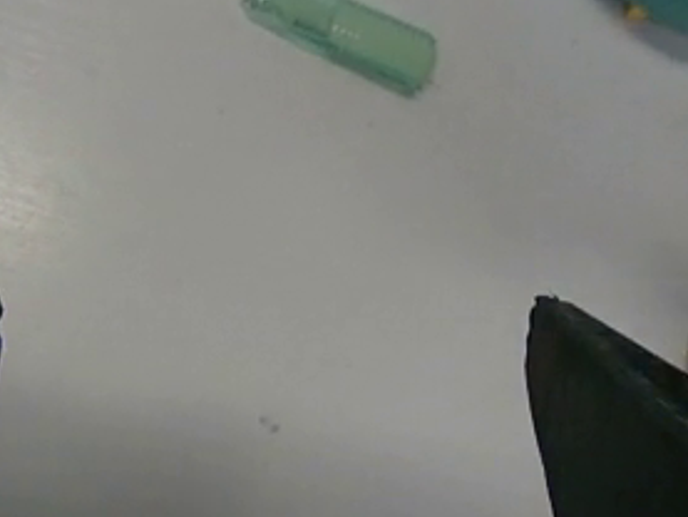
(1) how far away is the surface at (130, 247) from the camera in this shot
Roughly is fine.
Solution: It's about 37 cm away.
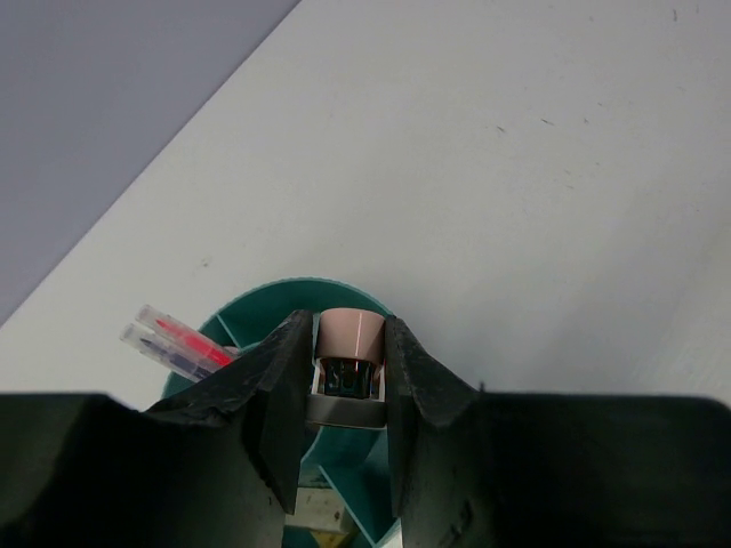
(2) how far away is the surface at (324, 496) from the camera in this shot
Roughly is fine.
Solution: It's about 24 cm away.
